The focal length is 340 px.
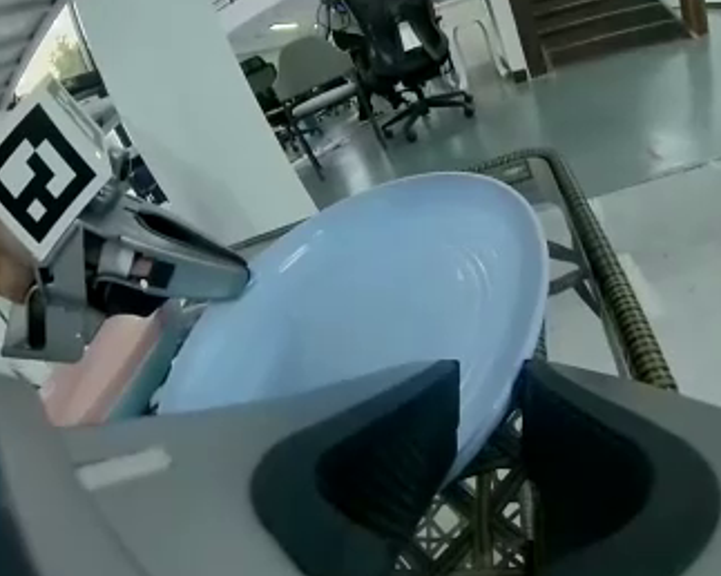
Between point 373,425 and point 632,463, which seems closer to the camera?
point 632,463

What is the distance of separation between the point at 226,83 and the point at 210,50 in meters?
0.077

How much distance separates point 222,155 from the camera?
2.467 feet

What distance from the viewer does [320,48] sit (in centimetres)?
160.7

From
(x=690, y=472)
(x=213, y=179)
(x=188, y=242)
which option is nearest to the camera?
(x=690, y=472)

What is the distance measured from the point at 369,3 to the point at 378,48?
239 millimetres

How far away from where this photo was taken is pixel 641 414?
5.6 cm

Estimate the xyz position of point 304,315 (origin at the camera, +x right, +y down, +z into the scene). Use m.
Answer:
(-0.033, 0.017, 0.219)

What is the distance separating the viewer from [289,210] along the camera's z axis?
33.16 inches

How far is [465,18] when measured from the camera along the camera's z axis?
209.5 centimetres

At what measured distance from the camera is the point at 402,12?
4.627 ft

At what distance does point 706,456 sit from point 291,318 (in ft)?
0.690

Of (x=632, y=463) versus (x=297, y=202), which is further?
(x=297, y=202)

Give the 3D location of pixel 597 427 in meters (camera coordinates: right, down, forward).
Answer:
(0.047, 0.033, 0.061)

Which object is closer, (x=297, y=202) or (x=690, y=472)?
(x=690, y=472)

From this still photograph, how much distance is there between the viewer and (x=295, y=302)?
226 mm

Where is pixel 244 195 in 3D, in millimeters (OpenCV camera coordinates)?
(-275, -202, 807)

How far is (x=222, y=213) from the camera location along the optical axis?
829 mm

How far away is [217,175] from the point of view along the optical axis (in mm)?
777

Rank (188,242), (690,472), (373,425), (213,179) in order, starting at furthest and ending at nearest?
1. (213,179)
2. (188,242)
3. (373,425)
4. (690,472)

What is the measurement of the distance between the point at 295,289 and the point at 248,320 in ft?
0.127

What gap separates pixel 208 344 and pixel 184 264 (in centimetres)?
5.9

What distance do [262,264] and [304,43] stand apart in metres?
1.846
